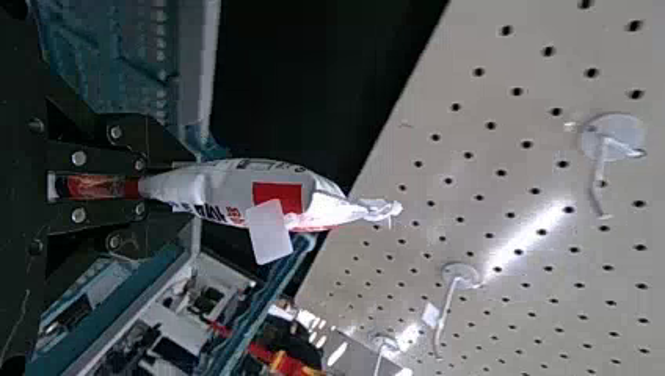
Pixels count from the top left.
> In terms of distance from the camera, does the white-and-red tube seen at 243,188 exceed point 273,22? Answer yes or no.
no
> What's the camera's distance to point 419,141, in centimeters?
about 27.8 cm
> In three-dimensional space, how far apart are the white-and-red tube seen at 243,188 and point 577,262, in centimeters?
about 29.4 cm
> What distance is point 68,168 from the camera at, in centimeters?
about 9.6 cm
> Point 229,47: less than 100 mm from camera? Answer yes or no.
no
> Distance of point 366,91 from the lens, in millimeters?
about 287 mm
